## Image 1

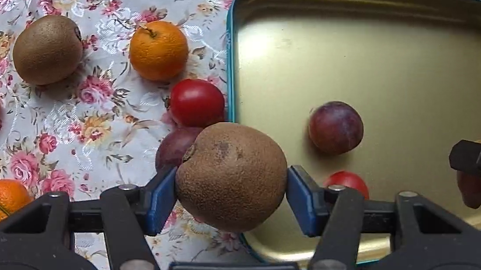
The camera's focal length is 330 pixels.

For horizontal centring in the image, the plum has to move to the left.
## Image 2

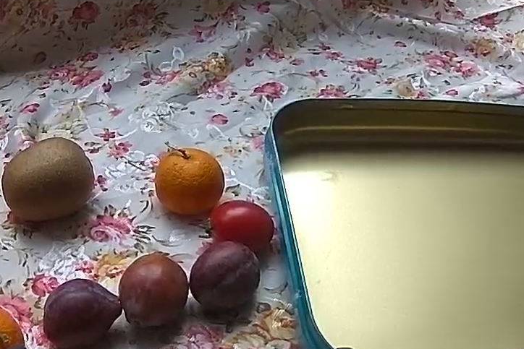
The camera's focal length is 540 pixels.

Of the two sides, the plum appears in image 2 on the left.
